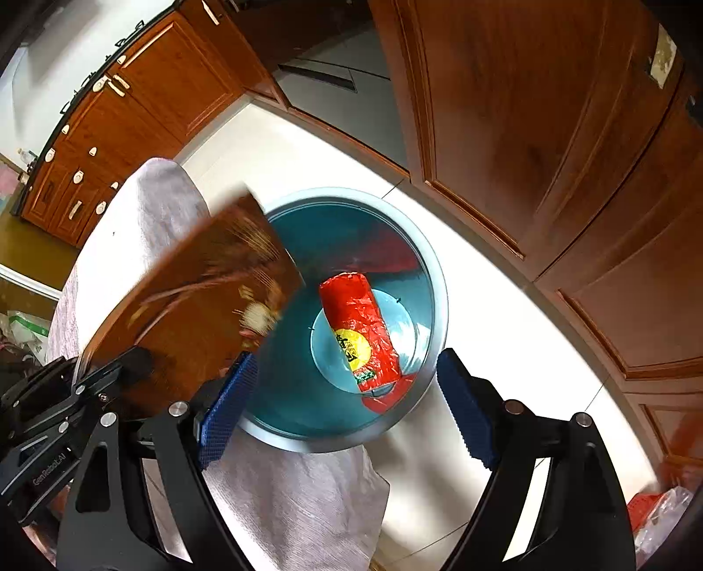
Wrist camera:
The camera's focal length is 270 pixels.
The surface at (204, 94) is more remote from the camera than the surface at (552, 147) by 72.3 cm.
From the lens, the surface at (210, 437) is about 6.3 cm away.
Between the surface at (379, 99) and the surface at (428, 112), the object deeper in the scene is the surface at (379, 99).
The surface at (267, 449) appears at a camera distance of 20.2 cm.
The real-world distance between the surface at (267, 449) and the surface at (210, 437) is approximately 17.6 cm.
